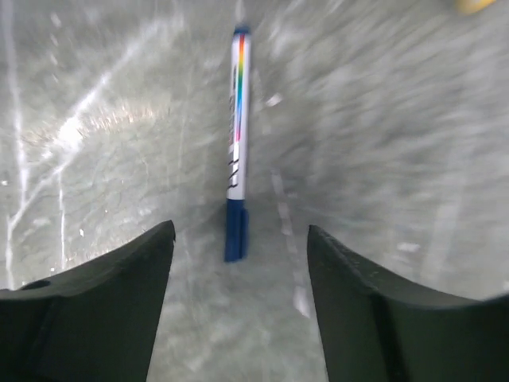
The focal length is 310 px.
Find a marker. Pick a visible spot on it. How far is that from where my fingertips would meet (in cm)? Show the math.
Where the fingertips would meet: at (241, 230), depth ≈ 14.9 cm
Marker: at (235, 250), depth ≈ 20.3 cm
Forward = object depth - fingertip depth = 20.3 - 14.9 = 5.4 cm
Right of the fingertips ≈ -0.6 cm
Down from the fingertips ≈ 2.0 cm
Total distance = √(forward² + right² + down²) = √(5.4² + (-0.6)² + 2.0²) = 5.8 cm
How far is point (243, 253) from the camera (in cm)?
20.6
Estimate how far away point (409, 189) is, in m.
0.217
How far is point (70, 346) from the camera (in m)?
0.068
